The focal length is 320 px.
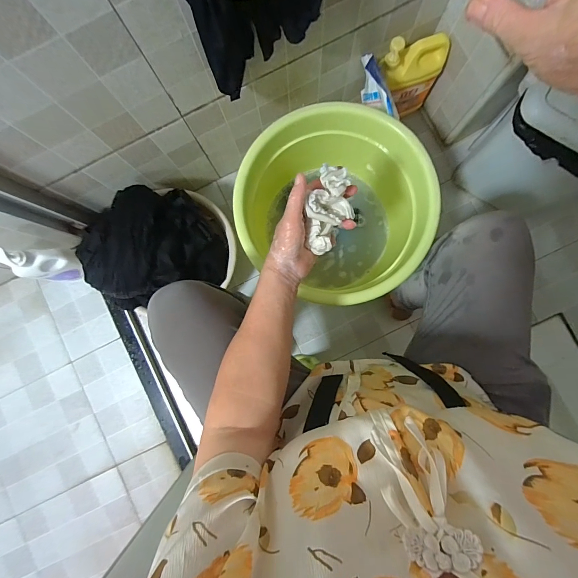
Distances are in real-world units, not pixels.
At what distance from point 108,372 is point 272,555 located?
0.794 m

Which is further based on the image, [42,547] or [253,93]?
[42,547]

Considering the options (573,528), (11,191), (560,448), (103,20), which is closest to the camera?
(573,528)

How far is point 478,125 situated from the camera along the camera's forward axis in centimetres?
78.7

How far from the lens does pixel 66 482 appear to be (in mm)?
852

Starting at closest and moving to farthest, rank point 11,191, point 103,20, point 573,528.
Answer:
point 573,528 < point 103,20 < point 11,191

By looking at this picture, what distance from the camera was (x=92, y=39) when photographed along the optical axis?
42.2 cm

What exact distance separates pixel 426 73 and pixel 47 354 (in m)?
1.189

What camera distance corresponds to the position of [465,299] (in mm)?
448

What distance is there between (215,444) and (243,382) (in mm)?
67

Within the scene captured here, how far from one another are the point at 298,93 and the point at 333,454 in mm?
731

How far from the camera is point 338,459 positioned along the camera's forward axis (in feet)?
0.902

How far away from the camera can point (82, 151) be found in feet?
1.928

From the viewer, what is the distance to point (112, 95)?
1.690ft

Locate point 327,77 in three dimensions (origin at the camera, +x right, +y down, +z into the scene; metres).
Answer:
(0.087, -0.474, 0.717)

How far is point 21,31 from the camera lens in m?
0.382

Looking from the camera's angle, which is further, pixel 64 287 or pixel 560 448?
pixel 64 287

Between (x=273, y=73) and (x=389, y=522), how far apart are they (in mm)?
720

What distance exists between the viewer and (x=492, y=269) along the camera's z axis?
0.429m

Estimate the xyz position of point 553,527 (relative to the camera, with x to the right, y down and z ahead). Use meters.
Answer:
(0.161, 0.145, 0.194)

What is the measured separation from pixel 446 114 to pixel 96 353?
1107mm

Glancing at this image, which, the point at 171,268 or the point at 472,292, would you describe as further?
the point at 171,268

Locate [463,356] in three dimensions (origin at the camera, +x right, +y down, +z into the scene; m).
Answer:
(0.241, 0.093, 0.441)
